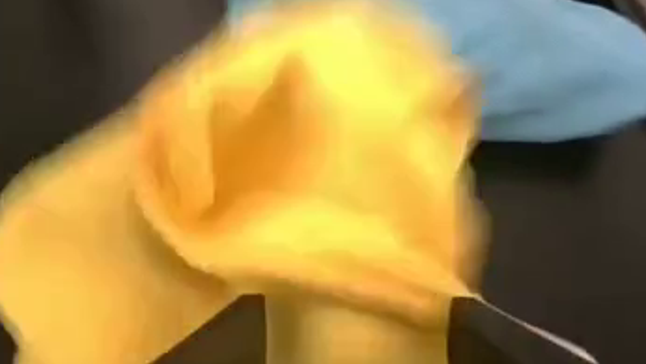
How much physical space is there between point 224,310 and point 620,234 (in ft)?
0.991

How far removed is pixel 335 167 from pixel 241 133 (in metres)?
0.021

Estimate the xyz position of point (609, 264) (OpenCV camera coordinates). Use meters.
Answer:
(0.154, 0.044, 0.325)

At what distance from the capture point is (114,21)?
38.4 cm

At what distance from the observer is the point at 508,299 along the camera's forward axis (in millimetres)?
310

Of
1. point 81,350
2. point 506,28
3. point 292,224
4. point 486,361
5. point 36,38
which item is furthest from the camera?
point 36,38

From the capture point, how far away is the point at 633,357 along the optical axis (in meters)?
0.299

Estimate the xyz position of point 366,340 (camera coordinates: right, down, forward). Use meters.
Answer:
(0.008, 0.028, 0.104)

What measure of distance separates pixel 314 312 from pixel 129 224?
51 mm

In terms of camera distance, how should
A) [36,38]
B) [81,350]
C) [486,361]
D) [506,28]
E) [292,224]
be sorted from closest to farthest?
[486,361] < [292,224] < [81,350] < [506,28] < [36,38]

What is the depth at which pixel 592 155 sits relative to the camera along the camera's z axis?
1.184 ft

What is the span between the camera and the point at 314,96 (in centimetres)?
12.8

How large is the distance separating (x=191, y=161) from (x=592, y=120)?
26.8cm

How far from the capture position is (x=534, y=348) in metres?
0.082

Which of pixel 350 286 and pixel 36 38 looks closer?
pixel 350 286

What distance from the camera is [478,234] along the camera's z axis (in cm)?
32.8

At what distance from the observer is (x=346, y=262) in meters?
0.107

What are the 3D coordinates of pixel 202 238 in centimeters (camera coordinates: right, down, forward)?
(-2.4, 1.1, 11.6)

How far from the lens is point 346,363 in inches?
4.06

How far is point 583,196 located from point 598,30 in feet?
0.302

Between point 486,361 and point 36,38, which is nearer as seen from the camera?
point 486,361

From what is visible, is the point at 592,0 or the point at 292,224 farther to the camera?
the point at 592,0

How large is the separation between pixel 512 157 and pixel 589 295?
89 millimetres
